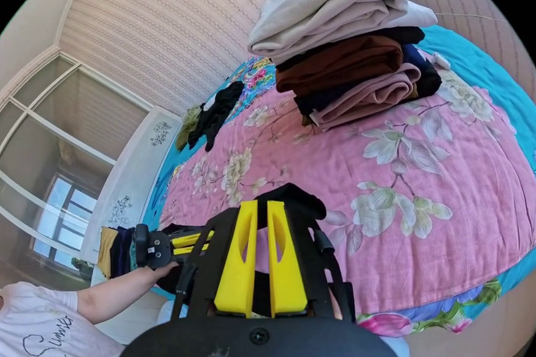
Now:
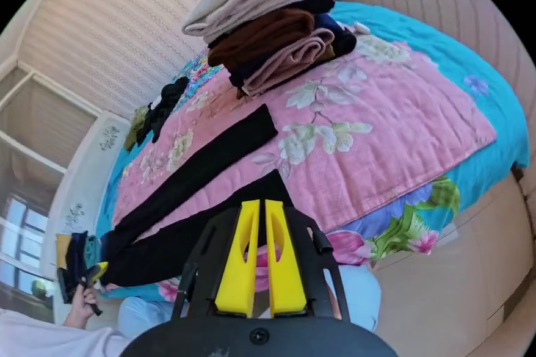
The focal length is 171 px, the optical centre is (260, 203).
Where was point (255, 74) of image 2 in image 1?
[330, 107]
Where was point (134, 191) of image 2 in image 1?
[185, 199]
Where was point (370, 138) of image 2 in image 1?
[448, 228]
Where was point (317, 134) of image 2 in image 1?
[397, 206]
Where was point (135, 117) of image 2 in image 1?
[187, 116]
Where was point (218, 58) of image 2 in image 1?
[288, 85]
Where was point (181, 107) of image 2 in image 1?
[237, 117]
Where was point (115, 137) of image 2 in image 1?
[166, 133]
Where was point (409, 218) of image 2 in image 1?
[454, 312]
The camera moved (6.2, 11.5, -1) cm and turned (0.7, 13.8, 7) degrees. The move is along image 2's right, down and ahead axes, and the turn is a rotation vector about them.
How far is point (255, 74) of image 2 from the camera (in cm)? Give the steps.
Match in image 1: (330, 107)
Lens distortion: too large to triangulate
Estimated depth ≈ 38.7 cm
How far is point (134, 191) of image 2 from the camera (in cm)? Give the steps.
Match in image 1: (185, 199)
Lens distortion: too large to triangulate
Estimated depth ≈ 78.6 cm
